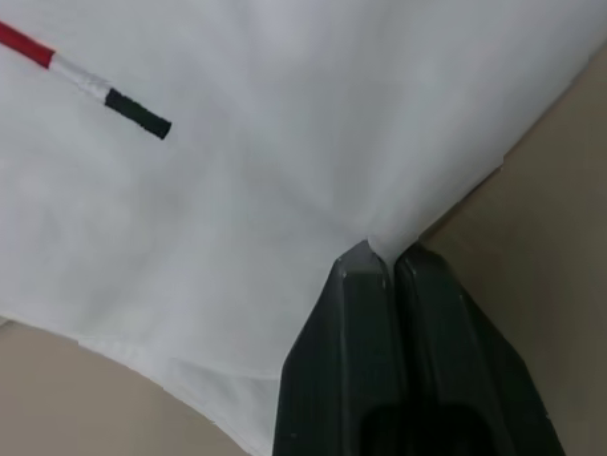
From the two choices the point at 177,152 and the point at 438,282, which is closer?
the point at 438,282

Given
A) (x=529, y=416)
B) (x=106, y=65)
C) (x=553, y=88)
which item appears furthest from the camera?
(x=106, y=65)

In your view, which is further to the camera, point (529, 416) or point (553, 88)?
point (553, 88)

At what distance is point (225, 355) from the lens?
0.105 meters

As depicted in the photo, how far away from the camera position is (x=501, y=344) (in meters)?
0.066

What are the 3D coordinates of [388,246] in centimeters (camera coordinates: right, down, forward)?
(1.4, 0.3, 8.2)

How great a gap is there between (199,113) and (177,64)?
0.036ft

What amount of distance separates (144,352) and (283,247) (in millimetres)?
41

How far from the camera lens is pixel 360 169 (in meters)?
0.092

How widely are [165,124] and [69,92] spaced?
1.02 inches

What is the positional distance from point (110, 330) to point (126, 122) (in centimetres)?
4.6

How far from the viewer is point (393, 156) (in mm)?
90

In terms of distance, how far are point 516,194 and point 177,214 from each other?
67 mm

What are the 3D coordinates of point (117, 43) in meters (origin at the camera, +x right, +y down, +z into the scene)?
(-0.038, -0.038, 0.110)

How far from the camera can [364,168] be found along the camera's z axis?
9.2cm

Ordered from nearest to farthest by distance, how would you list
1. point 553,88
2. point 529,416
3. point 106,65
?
point 529,416, point 553,88, point 106,65

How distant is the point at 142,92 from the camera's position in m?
0.109

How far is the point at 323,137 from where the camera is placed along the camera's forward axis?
0.307ft

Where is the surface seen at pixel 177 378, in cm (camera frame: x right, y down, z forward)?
(-2.6, 3.1, 11.0)

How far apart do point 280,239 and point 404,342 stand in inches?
1.56

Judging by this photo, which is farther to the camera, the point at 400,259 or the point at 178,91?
the point at 178,91

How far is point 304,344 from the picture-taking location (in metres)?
0.068

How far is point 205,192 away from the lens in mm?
106
